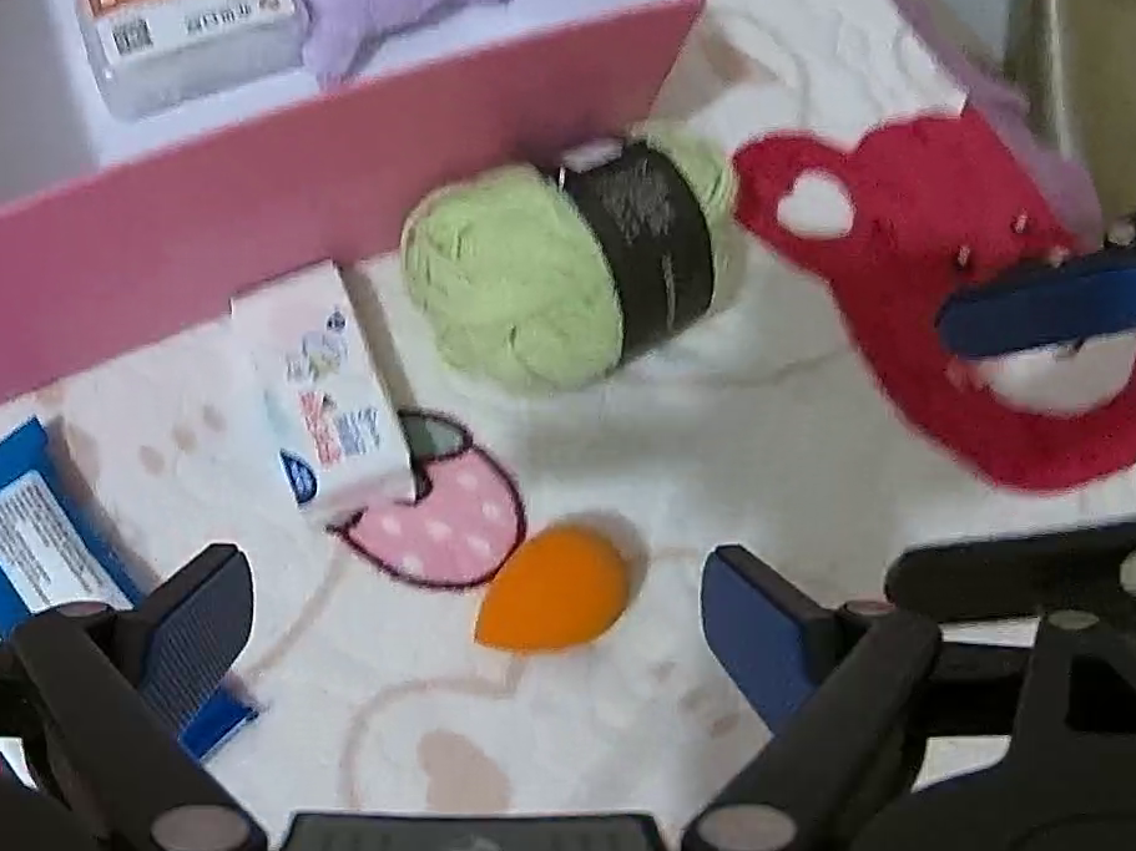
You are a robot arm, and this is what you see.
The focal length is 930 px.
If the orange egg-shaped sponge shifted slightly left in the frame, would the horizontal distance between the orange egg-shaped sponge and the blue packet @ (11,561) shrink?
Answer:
yes
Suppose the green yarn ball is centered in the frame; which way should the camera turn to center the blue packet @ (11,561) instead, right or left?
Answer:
left
